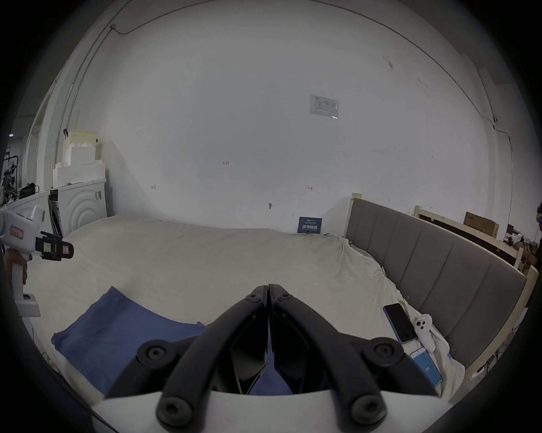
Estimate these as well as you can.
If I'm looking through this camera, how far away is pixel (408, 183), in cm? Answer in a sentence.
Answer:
From where the picture was taken, pixel (408, 183) is about 110.2 centimetres away.
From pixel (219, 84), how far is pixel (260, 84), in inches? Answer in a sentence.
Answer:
The actual distance between pixel (219, 84) and pixel (260, 84) is close to 12.3 inches.
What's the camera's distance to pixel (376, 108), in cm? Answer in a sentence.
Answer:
The camera sees pixel (376, 108) at a depth of 94.3 centimetres.
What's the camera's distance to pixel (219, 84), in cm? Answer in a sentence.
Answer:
The camera is separated from pixel (219, 84) by 90.0 centimetres.
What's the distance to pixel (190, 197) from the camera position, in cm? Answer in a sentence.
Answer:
The range from the camera to pixel (190, 197) is 111.6 centimetres.
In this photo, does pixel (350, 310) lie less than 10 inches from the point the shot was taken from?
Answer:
No.
